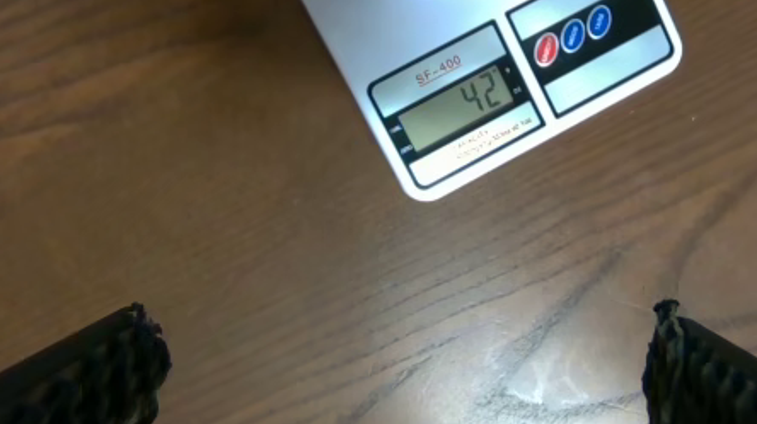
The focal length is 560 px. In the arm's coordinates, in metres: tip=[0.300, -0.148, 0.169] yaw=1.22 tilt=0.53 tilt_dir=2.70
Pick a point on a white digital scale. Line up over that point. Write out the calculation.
White digital scale: at (486, 7)
Where the gripper would land: (388, 246)
Error right in the picture ≈ 0.042 m
Error up in the picture ≈ 0.112 m
Picture right, in the arm's axes = (cos(yaw), sin(yaw)) = (cos(1.22), sin(1.22)) = (0.344, 0.939)
Picture up, in the arm's axes = (-sin(yaw), cos(yaw)) = (-0.939, 0.344)
Move = error right × picture right + error up × picture up = 0.042 × (0.344, 0.939) + 0.112 × (-0.939, 0.344) = (-0.091, 0.078) m
Target = tip + move = (0.300, -0.148) + (-0.091, 0.078) = (0.209, -0.070) m
Length of the move = √((-0.091)² + 0.078²) = 0.120 m
Lined up already (within 0.02 m)? 0.120 ≥ 0.02, so no
